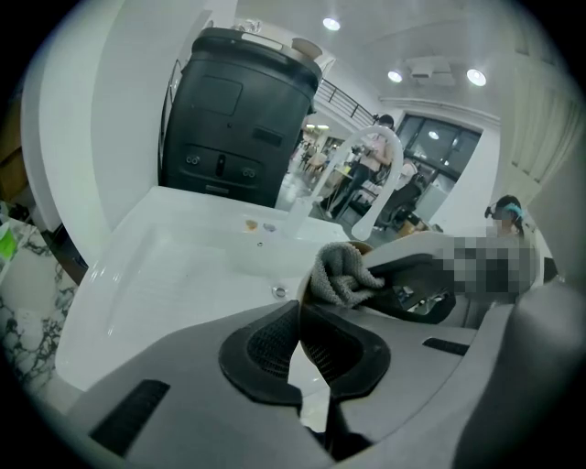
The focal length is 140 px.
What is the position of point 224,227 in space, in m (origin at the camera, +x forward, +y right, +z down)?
(0.360, -0.197, -0.020)

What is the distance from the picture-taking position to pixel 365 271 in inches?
3.67

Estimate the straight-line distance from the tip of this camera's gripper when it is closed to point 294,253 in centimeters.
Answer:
36.1

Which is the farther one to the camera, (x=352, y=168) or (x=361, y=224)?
(x=352, y=168)

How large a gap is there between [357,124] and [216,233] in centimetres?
635.1

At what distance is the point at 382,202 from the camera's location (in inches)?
7.38

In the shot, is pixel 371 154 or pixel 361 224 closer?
pixel 361 224

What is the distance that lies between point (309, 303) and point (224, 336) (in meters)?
0.07

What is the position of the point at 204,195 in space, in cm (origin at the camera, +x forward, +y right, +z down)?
(36.9, -27.5, -11.9)

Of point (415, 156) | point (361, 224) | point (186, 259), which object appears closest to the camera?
point (361, 224)

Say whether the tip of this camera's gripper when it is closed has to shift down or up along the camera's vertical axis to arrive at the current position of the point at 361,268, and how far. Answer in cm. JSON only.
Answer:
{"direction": "up", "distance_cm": 2.9}

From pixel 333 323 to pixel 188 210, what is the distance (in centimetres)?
41.9

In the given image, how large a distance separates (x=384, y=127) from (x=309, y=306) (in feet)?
0.98

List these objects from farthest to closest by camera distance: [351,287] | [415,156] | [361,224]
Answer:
[415,156] > [361,224] > [351,287]

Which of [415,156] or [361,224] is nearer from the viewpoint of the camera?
[361,224]

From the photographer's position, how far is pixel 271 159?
0.53m

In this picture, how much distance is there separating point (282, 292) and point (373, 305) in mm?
410

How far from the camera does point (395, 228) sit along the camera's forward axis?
3.40 m

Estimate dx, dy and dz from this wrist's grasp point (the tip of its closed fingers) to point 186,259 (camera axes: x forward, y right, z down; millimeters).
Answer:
(166, -266, 5)

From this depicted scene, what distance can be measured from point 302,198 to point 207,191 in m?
0.43

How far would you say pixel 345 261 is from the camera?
9.6 centimetres

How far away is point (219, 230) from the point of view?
0.35 m

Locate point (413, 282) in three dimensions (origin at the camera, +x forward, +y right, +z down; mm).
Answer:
(100, 105, 43)

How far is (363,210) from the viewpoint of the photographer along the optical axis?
147.4 centimetres

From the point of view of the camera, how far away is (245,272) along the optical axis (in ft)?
1.39

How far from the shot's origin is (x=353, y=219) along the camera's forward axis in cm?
219.9

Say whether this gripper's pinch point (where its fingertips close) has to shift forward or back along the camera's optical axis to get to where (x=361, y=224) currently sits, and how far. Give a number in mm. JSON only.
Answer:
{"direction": "forward", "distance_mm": 101}
